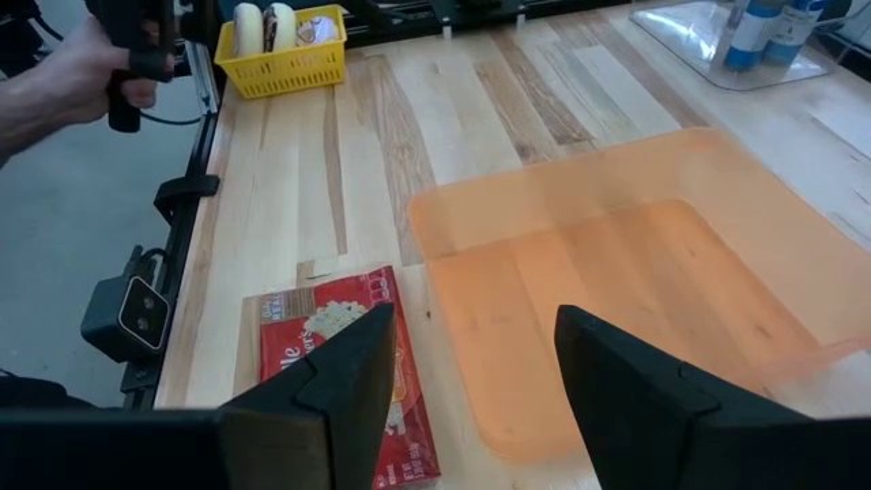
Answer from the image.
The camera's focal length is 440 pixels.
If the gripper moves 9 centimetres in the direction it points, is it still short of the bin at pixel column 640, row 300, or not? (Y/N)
Y.

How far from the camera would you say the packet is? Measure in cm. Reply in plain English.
About 26.2 centimetres from the camera.

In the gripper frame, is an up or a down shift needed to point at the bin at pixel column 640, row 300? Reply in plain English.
Go down.

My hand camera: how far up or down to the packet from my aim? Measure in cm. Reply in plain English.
Shift 14.1 centimetres down to line up.

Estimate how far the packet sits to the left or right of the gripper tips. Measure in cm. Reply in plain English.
Approximately 2.5 centimetres left.

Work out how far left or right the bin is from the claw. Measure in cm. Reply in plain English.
Should be 14.2 centimetres right.

